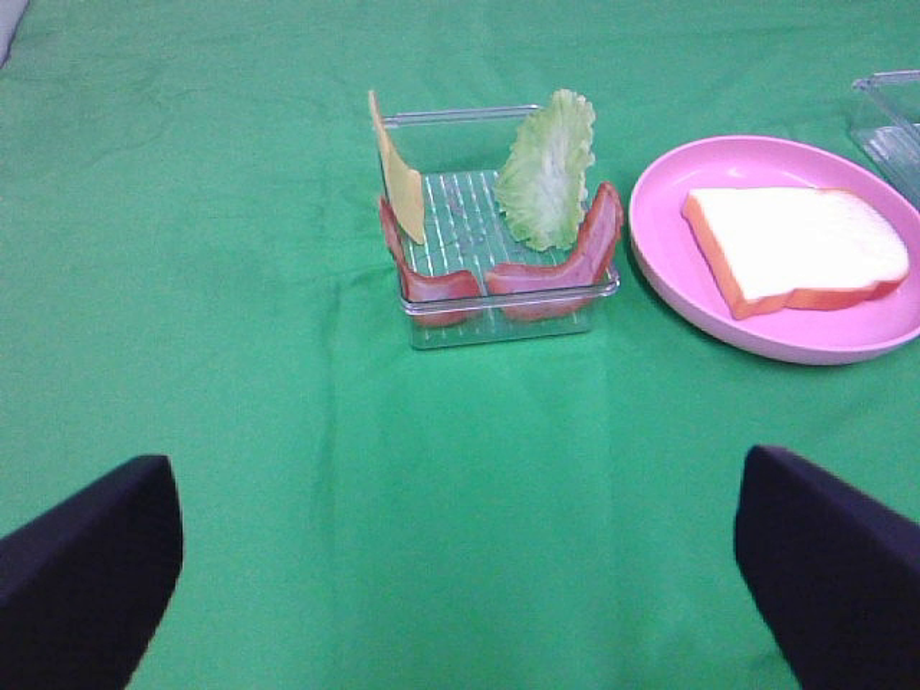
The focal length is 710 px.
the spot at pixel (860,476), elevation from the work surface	0 millimetres
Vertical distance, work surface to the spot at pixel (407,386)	0 millimetres
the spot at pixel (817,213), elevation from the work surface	27 millimetres
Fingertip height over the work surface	248 millimetres
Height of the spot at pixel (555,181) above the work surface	47 millimetres
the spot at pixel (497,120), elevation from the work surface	42 millimetres
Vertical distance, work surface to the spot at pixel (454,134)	32 millimetres
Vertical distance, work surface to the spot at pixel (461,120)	44 millimetres
